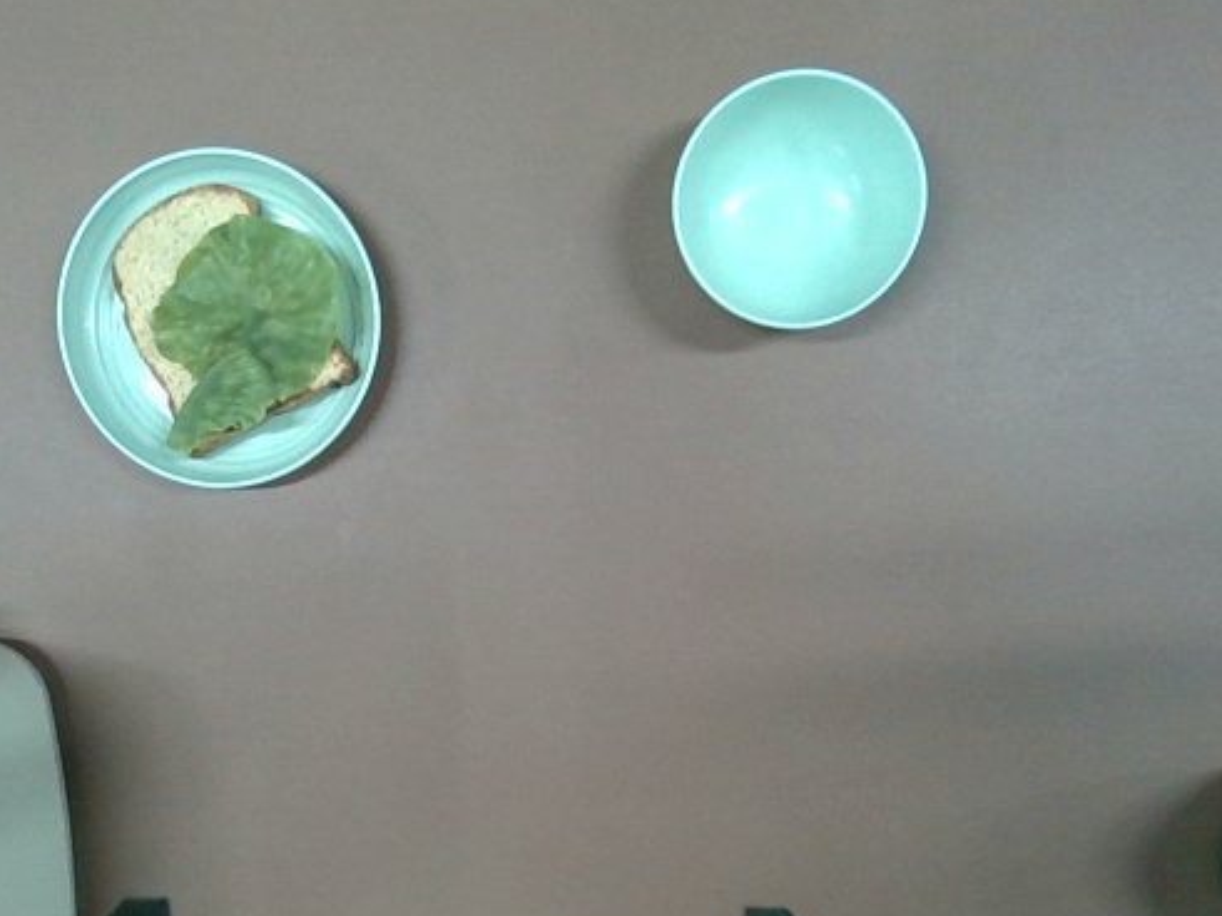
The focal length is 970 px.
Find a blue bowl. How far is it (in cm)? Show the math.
Position in the image: (800, 197)
Opposite edges: (800, 70), (800, 327)
Size in pixels = 327 - 70 = 257 px
Physical size ≈ 13.5 cm
Distance = focal length × physical size / size in pixels = 970 × 13.5 / 257 = 51.0 cm
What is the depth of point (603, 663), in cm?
61.3
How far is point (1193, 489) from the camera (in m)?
0.574
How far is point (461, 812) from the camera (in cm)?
63.3
